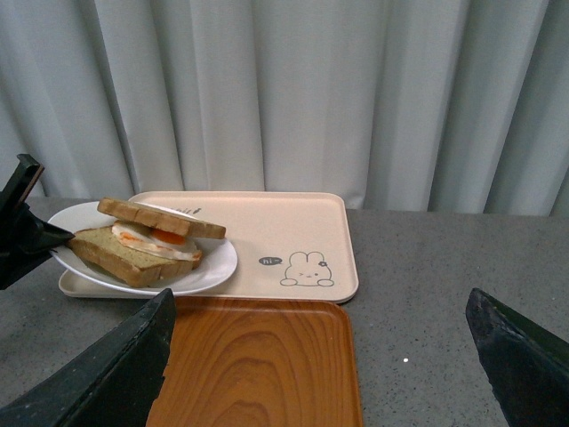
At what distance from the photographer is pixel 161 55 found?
538mm

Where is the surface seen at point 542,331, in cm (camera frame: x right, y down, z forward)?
(5.8, 2.6, 7.9)

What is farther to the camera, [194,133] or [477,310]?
[194,133]

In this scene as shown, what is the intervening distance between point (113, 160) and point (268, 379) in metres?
0.47

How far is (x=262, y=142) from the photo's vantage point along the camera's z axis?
593 millimetres

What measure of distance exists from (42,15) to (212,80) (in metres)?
0.25

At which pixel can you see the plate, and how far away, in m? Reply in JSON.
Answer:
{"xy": [214, 267], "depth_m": 0.470}

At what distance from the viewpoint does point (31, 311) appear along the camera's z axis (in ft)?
1.37

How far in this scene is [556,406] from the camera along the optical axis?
0.07 meters

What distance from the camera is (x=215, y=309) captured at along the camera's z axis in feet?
1.36

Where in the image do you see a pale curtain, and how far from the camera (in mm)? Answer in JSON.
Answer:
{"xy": [293, 89], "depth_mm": 539}

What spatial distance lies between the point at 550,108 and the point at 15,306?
0.78 metres

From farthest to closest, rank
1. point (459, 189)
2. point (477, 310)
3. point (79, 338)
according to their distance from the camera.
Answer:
point (459, 189)
point (79, 338)
point (477, 310)

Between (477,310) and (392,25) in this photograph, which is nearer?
(477,310)

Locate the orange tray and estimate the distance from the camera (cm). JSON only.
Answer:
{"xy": [258, 365], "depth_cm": 35.0}

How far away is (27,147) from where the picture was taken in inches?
24.99

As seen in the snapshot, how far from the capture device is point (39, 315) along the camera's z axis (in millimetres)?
413

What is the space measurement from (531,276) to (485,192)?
17.6 centimetres

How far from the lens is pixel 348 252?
506mm

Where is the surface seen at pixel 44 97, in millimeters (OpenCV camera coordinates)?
(-387, -193, 563)
